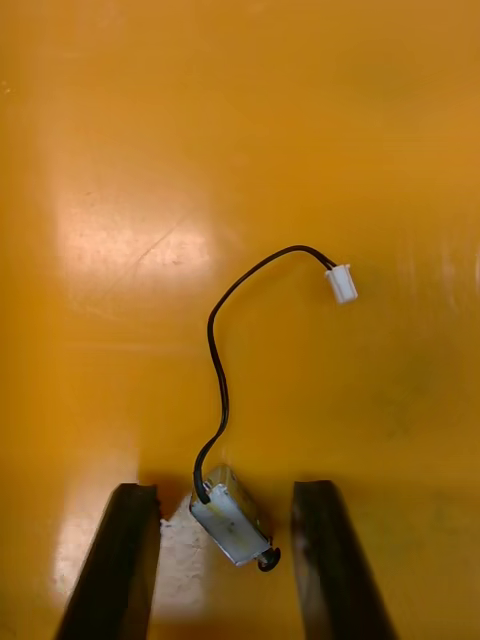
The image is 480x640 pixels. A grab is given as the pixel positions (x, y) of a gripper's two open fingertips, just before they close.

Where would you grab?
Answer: [[183, 542], [285, 473]]

